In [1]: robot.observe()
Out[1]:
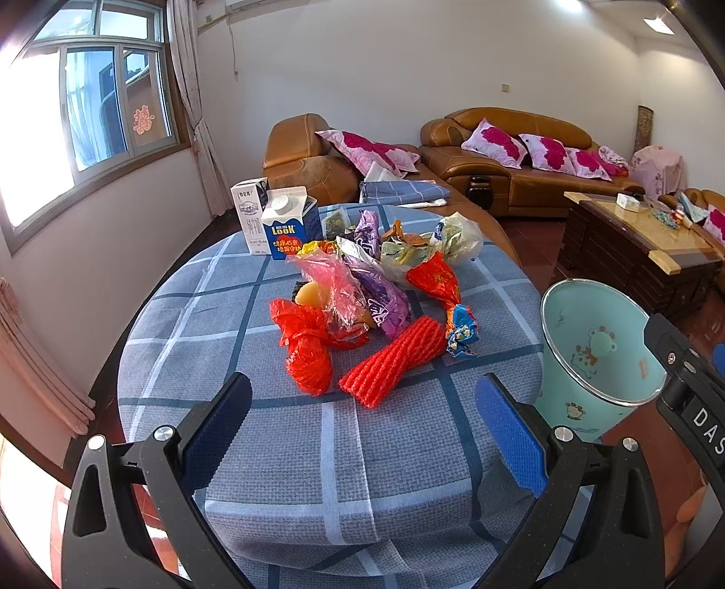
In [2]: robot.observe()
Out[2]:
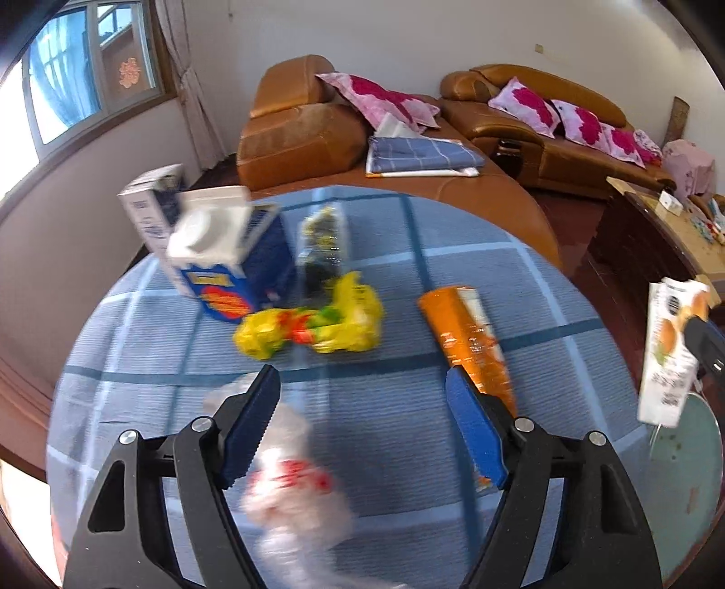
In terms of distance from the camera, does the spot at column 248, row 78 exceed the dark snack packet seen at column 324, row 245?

Yep

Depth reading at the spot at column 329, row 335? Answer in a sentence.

Seen from the camera, the spot at column 329, row 335 lies at a depth of 0.173 meters.

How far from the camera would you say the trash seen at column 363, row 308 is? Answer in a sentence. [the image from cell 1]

The camera sees the trash seen at column 363, row 308 at a depth of 0.260 meters.

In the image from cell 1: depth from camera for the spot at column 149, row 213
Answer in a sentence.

The spot at column 149, row 213 is at a depth of 1.408 meters.

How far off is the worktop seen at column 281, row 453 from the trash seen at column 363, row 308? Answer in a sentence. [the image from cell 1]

As the crow flies, the trash seen at column 363, row 308 to the worktop seen at column 281, row 453 is 0.147 meters.

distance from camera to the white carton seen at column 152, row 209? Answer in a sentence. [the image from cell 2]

In camera coordinates, the white carton seen at column 152, row 209 has a depth of 0.161 meters.

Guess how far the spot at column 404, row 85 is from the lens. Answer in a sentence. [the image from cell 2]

From where the picture was taken, the spot at column 404, row 85 is about 1.754 meters away.

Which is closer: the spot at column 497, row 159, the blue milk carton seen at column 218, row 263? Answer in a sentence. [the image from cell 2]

Of the spot at column 497, row 159 and the blue milk carton seen at column 218, row 263, the one in front from the camera's view is the blue milk carton seen at column 218, row 263.

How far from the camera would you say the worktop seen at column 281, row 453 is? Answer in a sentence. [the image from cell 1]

The estimated depth of the worktop seen at column 281, row 453 from the camera is 0.187 meters.

